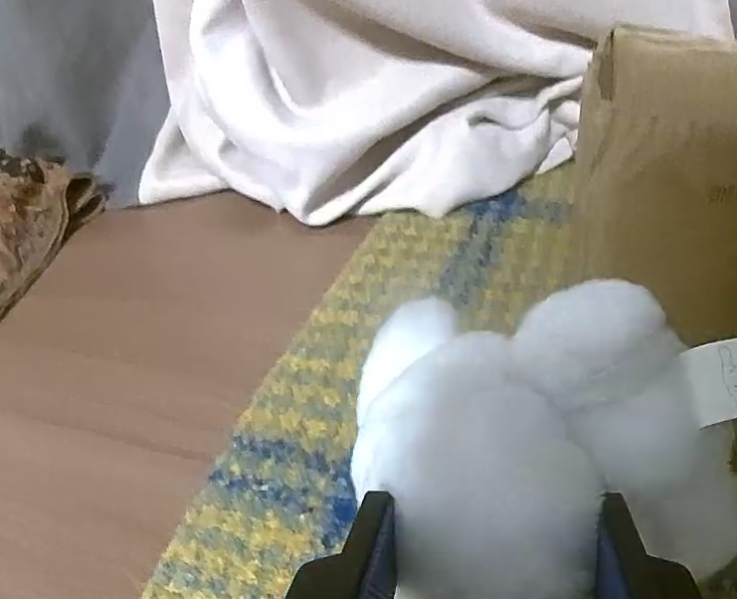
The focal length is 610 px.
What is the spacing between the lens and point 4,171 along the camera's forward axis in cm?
58.3

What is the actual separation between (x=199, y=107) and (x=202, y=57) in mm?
117

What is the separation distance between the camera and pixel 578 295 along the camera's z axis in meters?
0.12

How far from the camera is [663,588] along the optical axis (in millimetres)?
76

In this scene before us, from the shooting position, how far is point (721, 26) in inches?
16.27

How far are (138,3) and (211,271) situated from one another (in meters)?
0.34

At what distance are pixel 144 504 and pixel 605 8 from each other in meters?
0.43

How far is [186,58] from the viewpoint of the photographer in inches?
20.59

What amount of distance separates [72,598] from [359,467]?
193 mm

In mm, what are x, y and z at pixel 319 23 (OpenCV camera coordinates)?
(-42, -196, 406)

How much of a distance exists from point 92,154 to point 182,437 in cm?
48.8

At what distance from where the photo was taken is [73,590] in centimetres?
23.2

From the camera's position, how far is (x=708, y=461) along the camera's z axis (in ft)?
0.36

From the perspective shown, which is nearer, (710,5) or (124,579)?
(124,579)

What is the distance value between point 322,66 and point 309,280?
0.527 ft

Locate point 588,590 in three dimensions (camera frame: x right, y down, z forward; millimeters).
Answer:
(40, 55, 100)

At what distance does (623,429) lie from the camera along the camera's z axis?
0.369 ft

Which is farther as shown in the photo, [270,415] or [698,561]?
[270,415]

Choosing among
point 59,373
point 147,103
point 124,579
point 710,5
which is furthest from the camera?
point 147,103

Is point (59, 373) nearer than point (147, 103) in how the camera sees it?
Yes

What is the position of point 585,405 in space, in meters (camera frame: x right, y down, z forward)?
(0.043, 0.021, 0.116)

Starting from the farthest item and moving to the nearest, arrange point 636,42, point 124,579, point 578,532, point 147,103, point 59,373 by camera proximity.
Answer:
point 147,103 → point 59,373 → point 636,42 → point 124,579 → point 578,532

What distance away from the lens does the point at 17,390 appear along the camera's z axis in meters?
0.37
